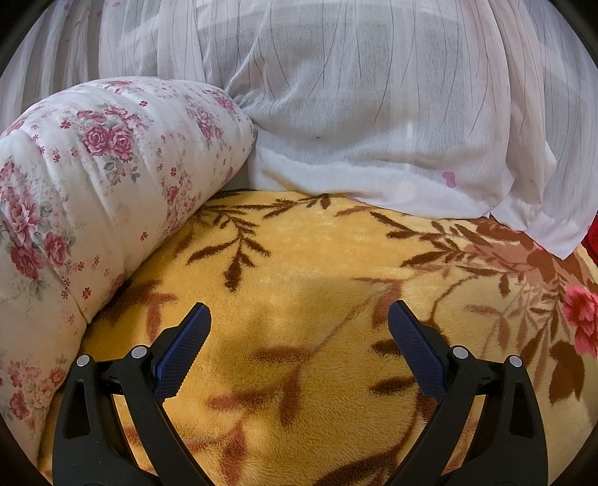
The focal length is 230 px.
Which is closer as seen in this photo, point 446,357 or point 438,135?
point 446,357

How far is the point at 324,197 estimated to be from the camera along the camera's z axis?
0.41 m

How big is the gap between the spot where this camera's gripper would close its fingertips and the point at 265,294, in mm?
96

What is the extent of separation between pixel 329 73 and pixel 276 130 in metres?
0.16

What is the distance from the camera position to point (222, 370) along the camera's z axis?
0.476 feet

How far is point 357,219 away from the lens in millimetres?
340

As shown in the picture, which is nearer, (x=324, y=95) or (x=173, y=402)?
(x=173, y=402)

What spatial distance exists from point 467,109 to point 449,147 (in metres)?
0.08

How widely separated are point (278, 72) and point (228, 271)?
36.0 centimetres

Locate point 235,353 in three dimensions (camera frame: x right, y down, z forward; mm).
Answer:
(-51, 85, 158)

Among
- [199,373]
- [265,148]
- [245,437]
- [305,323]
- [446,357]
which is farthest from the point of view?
[265,148]

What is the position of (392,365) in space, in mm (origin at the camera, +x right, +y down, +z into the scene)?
(70, 92, 147)

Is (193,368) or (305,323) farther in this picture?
(305,323)

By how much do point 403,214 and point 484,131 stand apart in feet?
0.72

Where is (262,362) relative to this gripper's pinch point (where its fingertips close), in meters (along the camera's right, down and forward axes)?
(-0.028, 0.054, 0.023)

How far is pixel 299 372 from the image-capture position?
147mm

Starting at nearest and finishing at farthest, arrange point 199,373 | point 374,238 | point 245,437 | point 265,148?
point 245,437, point 199,373, point 374,238, point 265,148

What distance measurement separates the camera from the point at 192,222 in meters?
0.33

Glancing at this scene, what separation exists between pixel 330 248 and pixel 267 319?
0.13 meters

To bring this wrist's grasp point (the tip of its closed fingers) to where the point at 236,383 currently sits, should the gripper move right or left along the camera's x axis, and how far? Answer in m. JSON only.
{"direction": "left", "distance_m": 0.046}

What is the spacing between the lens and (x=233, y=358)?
0.15 m

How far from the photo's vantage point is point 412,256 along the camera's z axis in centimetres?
26.9

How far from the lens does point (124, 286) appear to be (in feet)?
0.69

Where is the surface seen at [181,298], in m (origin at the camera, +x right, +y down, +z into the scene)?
(-0.117, 0.054, 0.198)

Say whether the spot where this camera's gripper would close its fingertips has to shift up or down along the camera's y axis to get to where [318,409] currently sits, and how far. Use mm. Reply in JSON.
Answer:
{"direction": "down", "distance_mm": 74}

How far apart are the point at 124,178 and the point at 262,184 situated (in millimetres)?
338

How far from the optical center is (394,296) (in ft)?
0.70
